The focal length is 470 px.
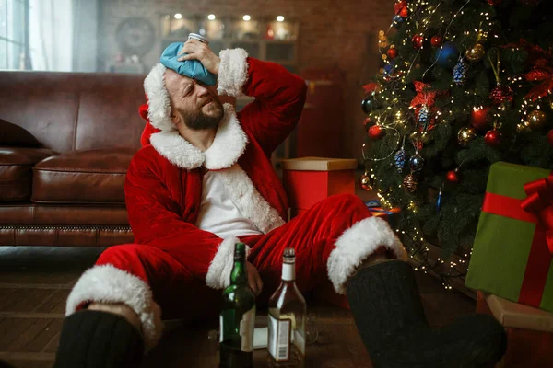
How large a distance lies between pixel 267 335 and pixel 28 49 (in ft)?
14.2

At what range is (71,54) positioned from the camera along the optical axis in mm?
5602

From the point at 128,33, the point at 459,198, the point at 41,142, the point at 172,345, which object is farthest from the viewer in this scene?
the point at 128,33

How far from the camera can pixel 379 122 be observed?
2.00 m

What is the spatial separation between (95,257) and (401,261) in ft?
5.76

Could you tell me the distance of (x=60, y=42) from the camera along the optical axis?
529 cm

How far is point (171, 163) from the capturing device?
158 cm

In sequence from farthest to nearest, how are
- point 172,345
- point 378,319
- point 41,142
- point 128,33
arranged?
point 128,33 → point 41,142 → point 172,345 → point 378,319

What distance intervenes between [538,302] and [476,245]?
0.67 ft

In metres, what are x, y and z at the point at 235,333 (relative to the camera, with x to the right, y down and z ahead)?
(-0.10, 0.36, 1.15)

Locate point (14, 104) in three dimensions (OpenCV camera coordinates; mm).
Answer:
(-1439, -437, 2600)

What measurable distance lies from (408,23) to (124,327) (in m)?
1.68

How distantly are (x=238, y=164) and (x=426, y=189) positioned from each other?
0.79 m

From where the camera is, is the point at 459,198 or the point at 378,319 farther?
the point at 459,198

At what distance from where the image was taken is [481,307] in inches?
55.4

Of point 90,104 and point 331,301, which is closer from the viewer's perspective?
point 331,301

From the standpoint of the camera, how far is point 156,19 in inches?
255

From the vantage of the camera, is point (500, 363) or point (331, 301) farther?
point (331, 301)

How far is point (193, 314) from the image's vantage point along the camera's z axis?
5.11 feet

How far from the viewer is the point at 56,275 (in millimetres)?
2127

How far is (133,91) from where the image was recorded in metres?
2.63

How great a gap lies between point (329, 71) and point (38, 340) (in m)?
5.57

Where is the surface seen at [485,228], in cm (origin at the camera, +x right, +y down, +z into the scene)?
(57, 12, 130)
